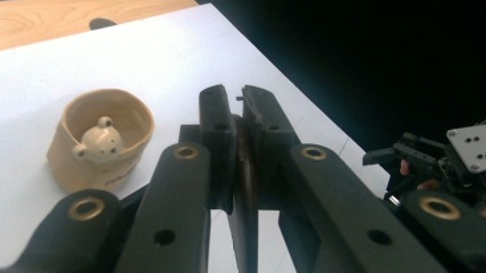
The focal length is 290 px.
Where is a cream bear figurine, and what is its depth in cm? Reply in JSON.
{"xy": [99, 146], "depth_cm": 20.4}
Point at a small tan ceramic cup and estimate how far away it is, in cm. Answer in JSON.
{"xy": [81, 174], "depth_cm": 23.9}
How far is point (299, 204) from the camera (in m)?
0.073
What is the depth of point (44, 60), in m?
0.336
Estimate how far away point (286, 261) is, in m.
0.342
